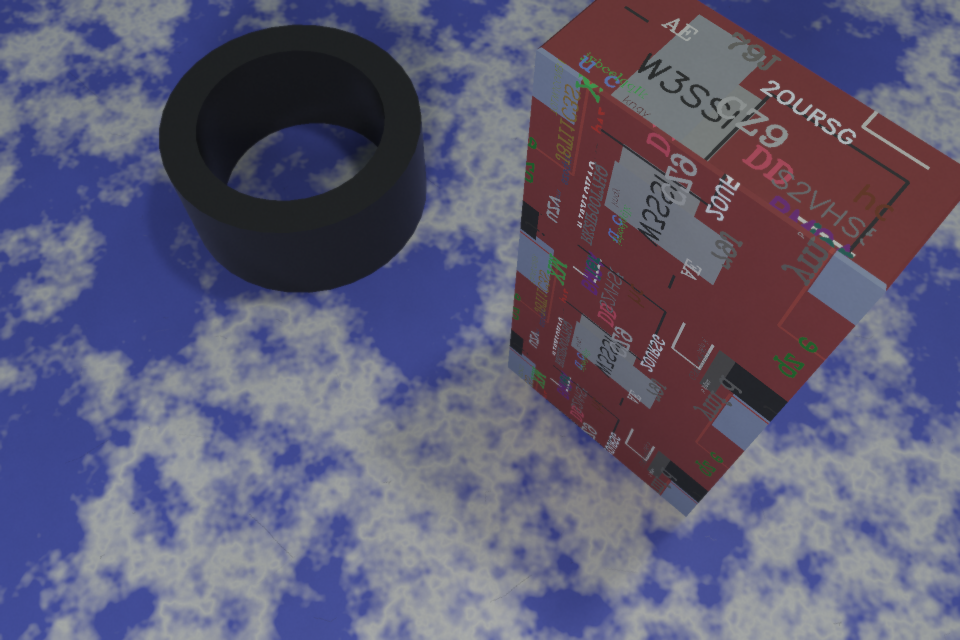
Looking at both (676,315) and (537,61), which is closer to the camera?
(537,61)

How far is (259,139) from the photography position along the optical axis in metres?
0.412

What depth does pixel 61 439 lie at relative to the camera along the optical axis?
348mm

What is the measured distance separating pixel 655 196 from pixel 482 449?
0.548 ft

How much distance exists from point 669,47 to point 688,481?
0.164 meters

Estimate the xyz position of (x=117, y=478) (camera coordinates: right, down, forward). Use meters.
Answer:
(-0.140, 0.061, 0.341)

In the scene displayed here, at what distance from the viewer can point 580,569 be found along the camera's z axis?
1.073 feet

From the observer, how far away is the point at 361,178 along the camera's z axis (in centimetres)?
34.6

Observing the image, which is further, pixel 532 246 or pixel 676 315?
pixel 532 246

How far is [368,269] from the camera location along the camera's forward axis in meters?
0.377

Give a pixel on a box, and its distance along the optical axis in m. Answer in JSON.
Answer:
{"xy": [700, 232], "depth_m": 0.203}

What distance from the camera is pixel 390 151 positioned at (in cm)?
35.2

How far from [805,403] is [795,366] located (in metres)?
0.155

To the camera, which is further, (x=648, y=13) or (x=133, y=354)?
(x=133, y=354)

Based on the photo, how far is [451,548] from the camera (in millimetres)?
330

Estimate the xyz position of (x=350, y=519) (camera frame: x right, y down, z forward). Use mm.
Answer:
(-49, 75, 335)

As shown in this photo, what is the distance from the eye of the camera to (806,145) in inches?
7.39

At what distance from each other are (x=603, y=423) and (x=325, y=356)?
0.385 ft
